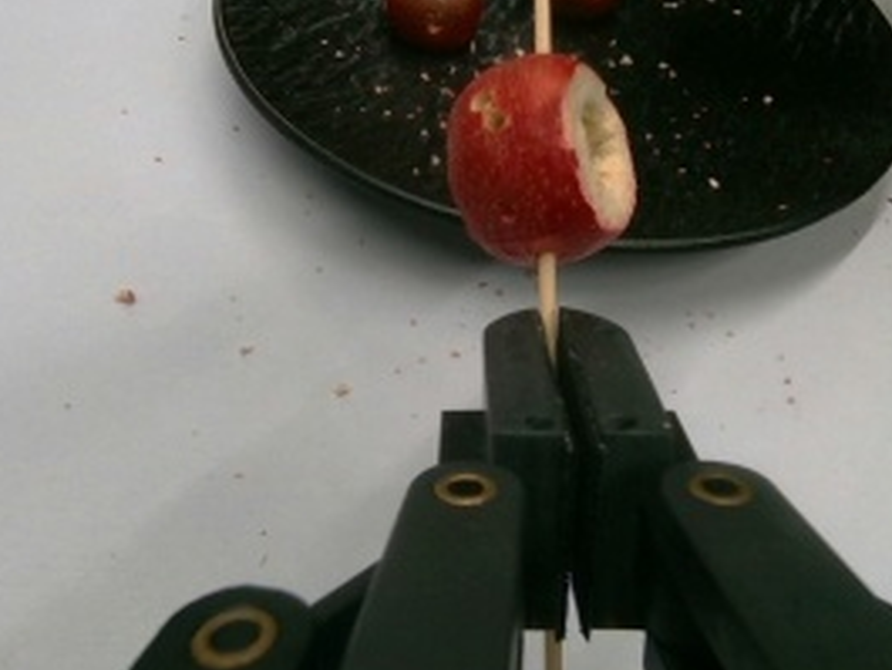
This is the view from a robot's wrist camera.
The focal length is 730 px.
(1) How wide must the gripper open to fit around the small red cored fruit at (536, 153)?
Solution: 0.02 m
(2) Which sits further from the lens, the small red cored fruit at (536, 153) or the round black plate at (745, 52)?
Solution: the round black plate
